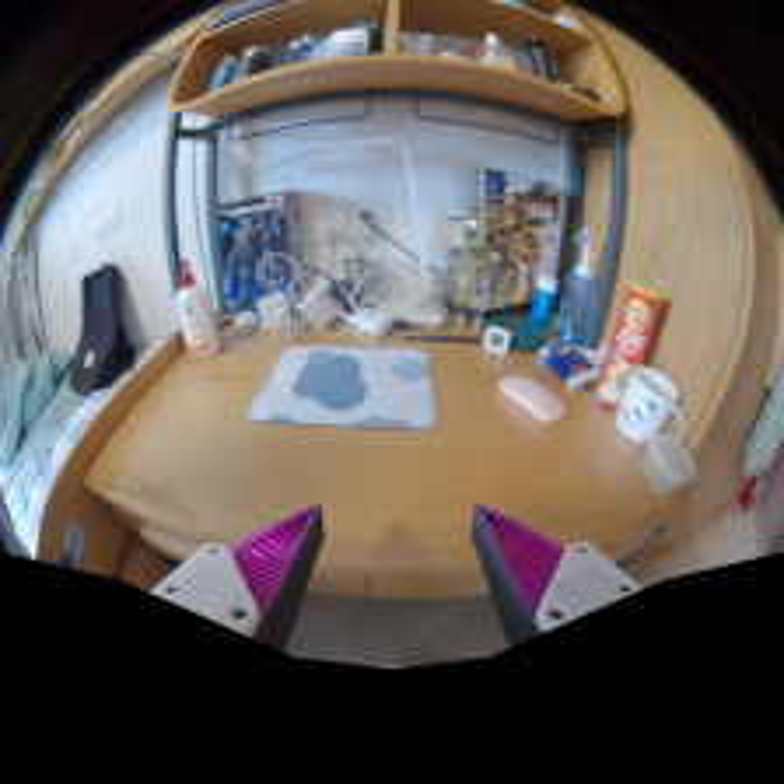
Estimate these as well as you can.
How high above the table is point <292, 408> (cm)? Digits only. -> 0.0
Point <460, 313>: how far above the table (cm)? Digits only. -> 3.5
